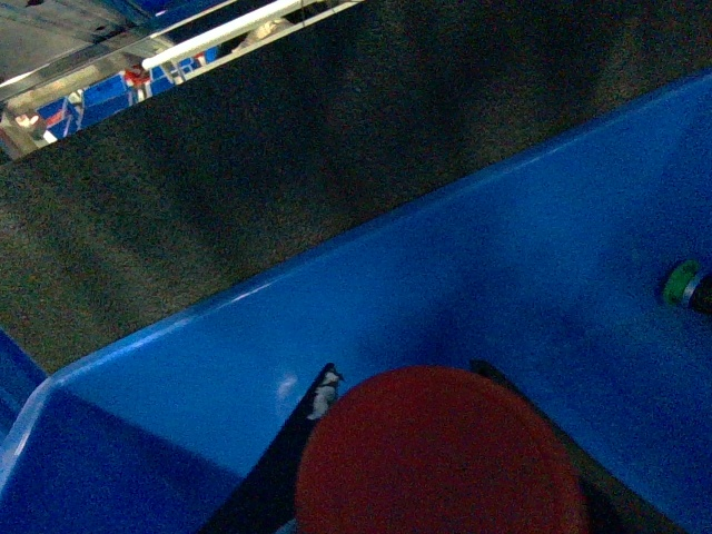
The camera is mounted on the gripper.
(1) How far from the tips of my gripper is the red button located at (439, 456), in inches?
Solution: I estimate 1.4in.
